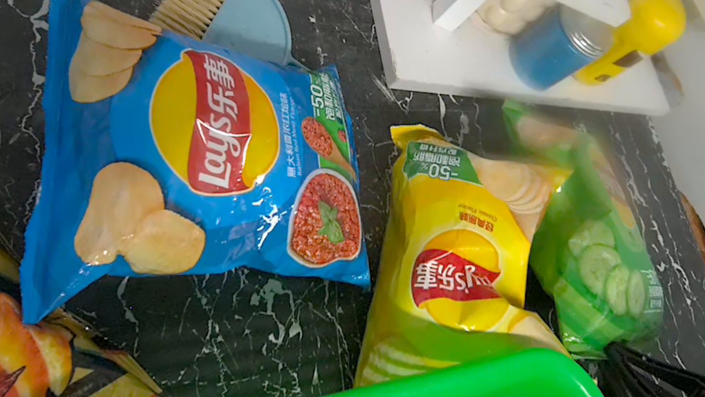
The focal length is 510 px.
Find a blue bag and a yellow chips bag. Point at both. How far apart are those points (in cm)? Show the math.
Blue bag: pixel (236, 129), depth ≈ 29.6 cm
Yellow chips bag: pixel (445, 315), depth ≈ 34.0 cm
Offset in the image plane ≈ 17.0 cm
Depth offset = 34.0 − 29.6 = 4.4 cm
Straight-line distance = √(offset in the image plane² + depth offset²) = √(17.0² + 4.4²) = 17.6 cm
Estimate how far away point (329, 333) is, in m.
0.366
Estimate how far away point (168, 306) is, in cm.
32.0
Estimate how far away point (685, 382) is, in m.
0.417
